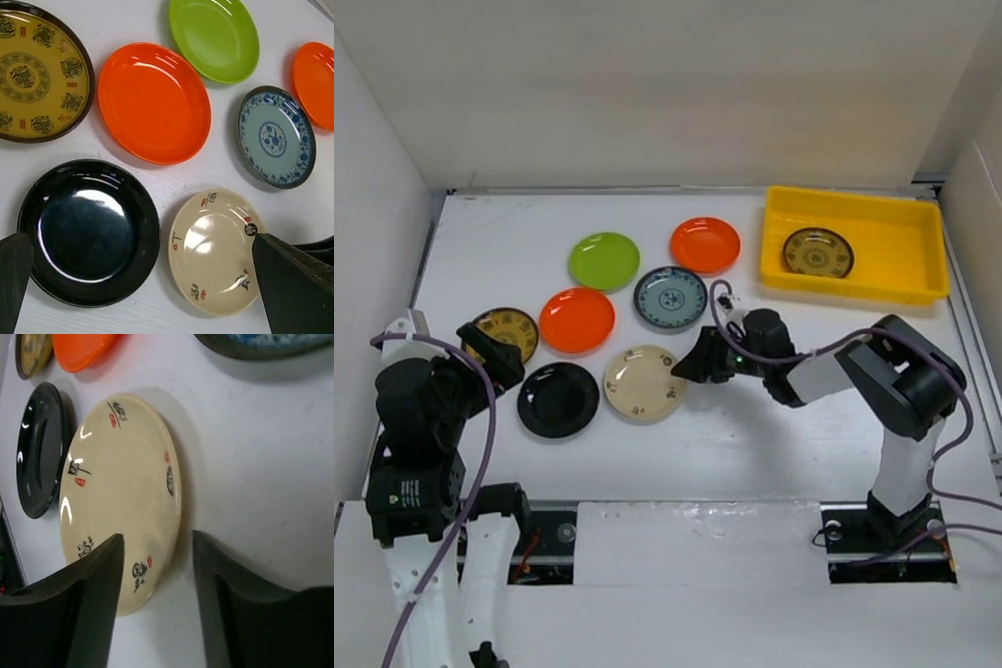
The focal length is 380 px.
[request] how far in front of the tool tip is the black plate located at column 86, row 228, along the approach
[reply] 14.0 centimetres
[request] distance left right from fingers to the black plate located at column 86, row 228?
[reply] 6.5 centimetres to the left
